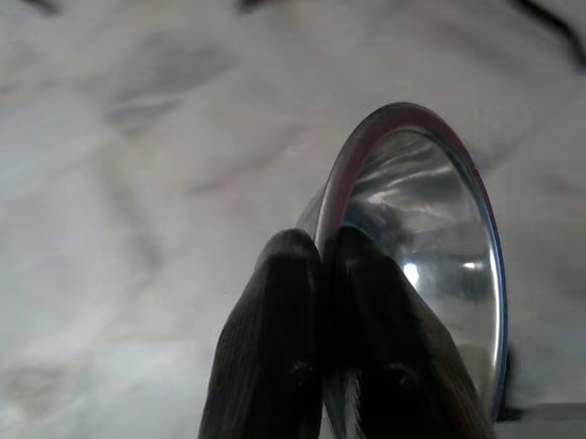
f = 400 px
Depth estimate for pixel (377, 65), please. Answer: 786 millimetres.
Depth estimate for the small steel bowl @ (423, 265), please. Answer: 181 millimetres.
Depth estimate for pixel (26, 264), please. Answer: 774 millimetres.
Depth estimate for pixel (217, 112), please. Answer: 778 millimetres.
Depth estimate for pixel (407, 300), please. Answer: 67 millimetres.
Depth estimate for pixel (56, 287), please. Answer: 765 millimetres.
